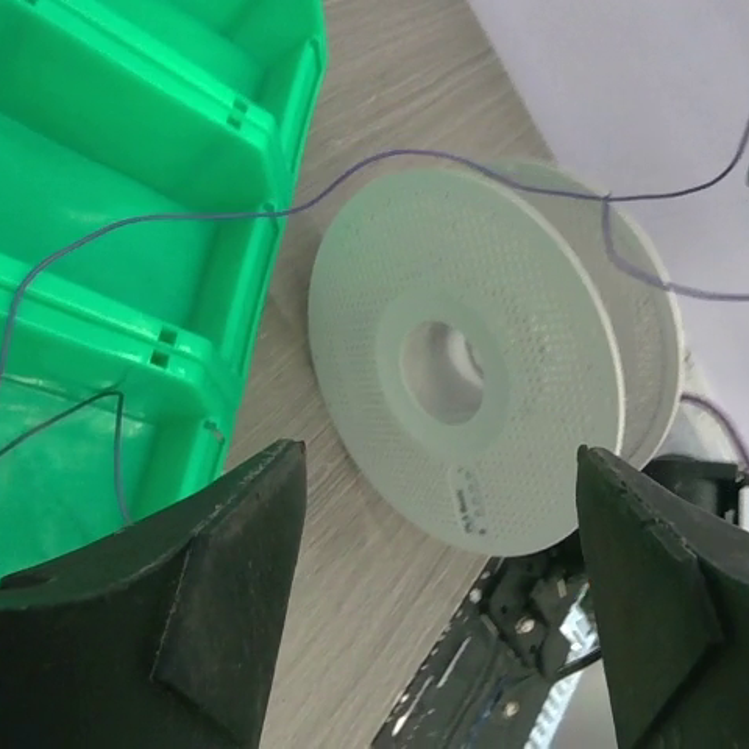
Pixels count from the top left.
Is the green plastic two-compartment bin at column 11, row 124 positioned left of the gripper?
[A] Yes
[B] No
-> [A]
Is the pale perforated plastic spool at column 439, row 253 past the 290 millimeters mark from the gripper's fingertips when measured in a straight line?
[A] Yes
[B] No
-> [B]
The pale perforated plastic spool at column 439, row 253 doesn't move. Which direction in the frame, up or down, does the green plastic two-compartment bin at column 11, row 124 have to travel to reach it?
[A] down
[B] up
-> [A]
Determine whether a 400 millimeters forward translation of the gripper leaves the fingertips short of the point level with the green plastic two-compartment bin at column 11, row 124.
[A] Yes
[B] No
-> [B]
